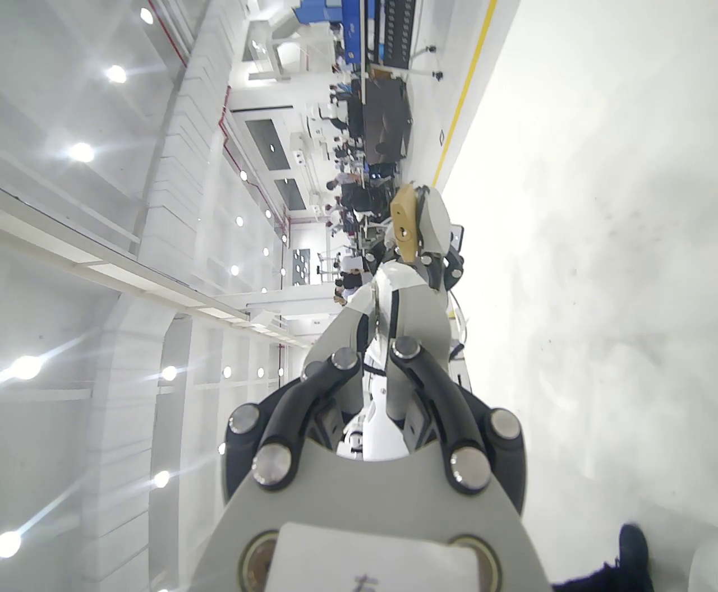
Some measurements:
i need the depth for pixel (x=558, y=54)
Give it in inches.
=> 11.0 in from the camera.
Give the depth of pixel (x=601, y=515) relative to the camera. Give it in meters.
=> That's 0.241 m.
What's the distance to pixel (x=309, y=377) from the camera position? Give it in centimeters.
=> Depth: 9.9 cm.
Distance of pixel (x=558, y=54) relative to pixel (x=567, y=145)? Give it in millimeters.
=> Roughly 105 mm.
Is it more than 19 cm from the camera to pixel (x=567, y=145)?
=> Yes
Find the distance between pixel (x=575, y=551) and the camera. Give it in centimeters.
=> It's about 26.5 cm away.
